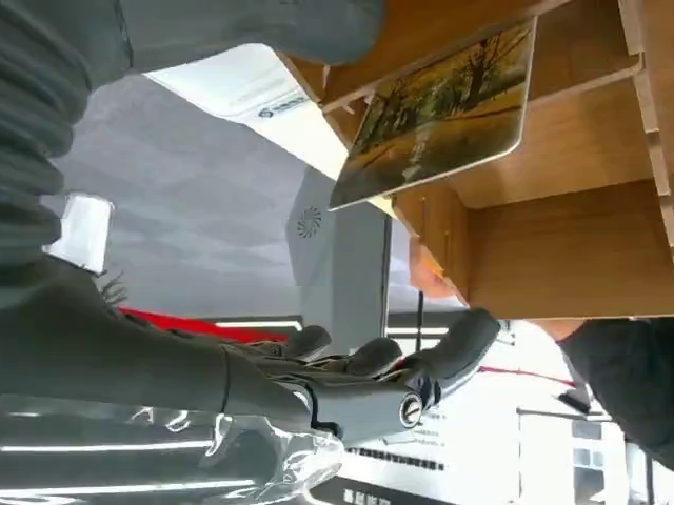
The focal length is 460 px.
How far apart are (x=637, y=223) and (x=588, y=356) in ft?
1.828

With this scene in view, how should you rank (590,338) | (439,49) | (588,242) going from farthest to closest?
(590,338) > (588,242) > (439,49)

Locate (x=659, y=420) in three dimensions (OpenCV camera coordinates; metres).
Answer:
(0.463, 0.241, 0.619)

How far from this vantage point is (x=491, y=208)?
0.241m

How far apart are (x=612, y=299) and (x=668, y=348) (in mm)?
594

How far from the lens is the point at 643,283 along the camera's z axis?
0.605ft

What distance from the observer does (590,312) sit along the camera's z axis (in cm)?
19.6

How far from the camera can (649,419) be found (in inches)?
24.52

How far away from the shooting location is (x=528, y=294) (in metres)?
0.216

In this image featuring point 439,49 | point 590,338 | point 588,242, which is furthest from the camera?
point 590,338

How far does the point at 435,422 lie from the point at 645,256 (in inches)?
206.98

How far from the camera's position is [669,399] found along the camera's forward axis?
618 millimetres

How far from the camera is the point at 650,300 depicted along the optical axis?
181mm

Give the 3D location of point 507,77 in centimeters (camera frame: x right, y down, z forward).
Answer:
(4.0, -4.2, 10.5)

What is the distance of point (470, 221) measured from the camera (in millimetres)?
247

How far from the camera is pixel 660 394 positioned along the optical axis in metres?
0.619

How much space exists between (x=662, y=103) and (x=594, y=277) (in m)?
0.076

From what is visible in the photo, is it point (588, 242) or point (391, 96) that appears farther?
point (588, 242)

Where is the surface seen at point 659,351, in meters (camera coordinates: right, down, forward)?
(0.474, 0.146, 0.636)

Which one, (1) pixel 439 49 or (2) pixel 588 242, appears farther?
(2) pixel 588 242

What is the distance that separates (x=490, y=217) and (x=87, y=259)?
2.874 meters
